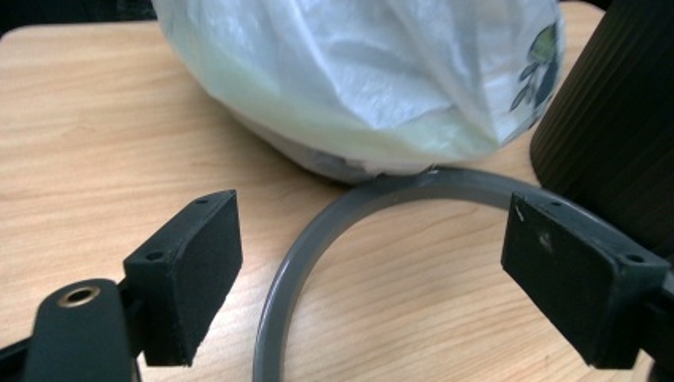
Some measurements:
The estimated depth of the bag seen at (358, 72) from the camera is 0.15 meters.
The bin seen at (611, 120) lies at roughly 0.21 meters from the camera.
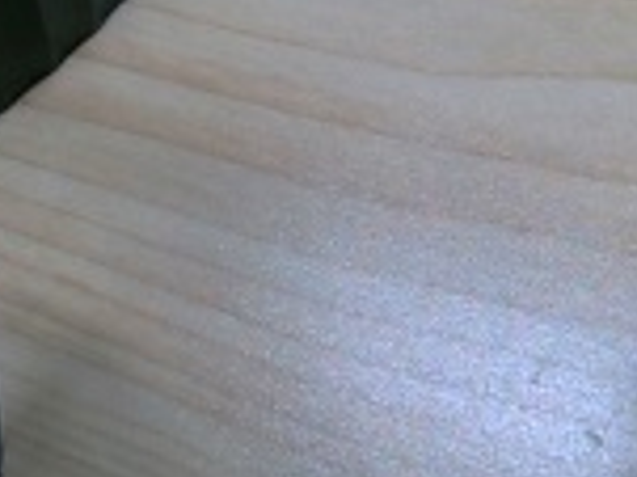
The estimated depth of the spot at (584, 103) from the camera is 0.12 meters.
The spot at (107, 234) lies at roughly 0.11 meters from the camera.
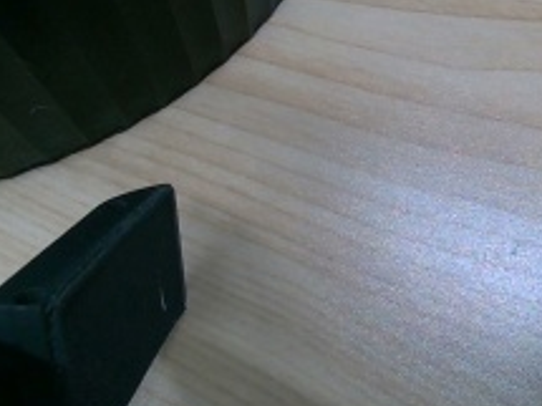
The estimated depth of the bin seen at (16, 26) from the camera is 0.09 meters.
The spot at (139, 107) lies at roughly 0.12 meters from the camera.
